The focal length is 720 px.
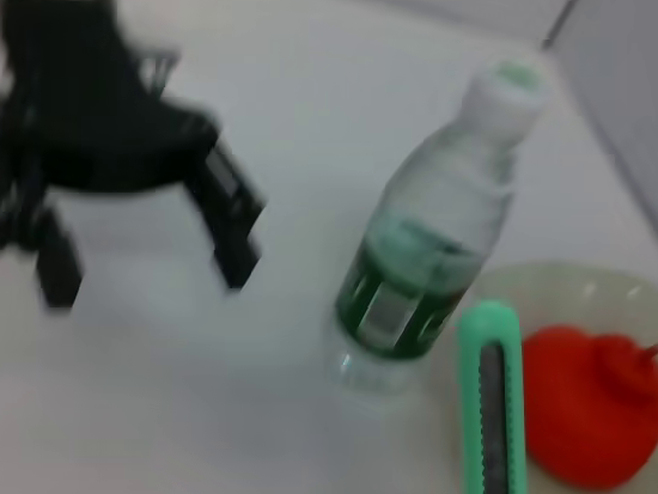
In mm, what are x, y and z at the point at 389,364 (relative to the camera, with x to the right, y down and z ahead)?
(33, 64, 395)

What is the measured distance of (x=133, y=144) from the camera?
276mm

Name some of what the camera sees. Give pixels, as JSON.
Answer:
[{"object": "knife", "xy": [489, 418]}]

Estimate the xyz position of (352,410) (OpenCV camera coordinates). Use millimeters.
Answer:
(13, 90, 395)

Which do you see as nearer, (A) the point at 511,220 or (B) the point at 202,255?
(B) the point at 202,255

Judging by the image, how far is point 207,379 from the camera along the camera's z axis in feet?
1.26

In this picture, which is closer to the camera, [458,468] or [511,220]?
[458,468]

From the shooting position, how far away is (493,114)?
0.31m

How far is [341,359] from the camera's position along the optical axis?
411 millimetres

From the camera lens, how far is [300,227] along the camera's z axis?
1.643 ft

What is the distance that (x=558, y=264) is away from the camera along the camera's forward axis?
17.91 inches

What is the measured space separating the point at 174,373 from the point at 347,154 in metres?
0.26

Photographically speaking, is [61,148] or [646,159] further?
[646,159]

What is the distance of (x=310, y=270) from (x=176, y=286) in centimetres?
9.0

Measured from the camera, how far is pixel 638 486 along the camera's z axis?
16.29 inches

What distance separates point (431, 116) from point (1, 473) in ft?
1.56

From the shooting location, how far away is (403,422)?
0.40 m

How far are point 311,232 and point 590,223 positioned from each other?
25.7 cm
